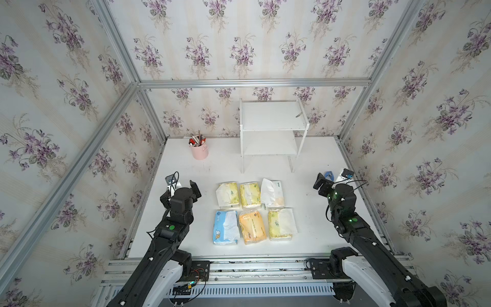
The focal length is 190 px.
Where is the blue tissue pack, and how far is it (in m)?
(226, 229), 0.796 m
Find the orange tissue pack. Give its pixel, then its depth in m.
(251, 222), 0.841 m
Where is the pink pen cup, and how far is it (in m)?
(201, 152), 1.057 m
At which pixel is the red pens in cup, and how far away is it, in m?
(196, 141), 1.071 m
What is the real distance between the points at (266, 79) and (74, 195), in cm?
93.8
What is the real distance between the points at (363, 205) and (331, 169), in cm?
23.5
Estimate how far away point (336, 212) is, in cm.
62.4
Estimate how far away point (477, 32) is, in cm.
55.7
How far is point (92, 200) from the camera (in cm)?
70.3
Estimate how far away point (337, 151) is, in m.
1.175
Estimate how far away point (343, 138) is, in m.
1.255
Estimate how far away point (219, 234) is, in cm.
79.0
